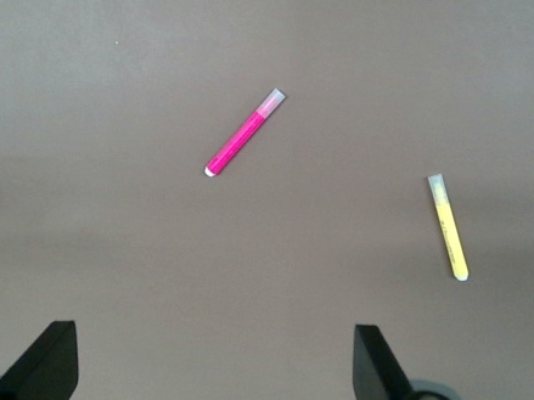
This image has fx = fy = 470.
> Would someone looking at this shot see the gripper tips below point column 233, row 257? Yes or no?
yes
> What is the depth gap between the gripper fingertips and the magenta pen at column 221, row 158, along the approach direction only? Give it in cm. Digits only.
41.3
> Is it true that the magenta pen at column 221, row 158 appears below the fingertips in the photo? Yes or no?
no
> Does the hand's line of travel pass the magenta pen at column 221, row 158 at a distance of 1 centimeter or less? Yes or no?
no
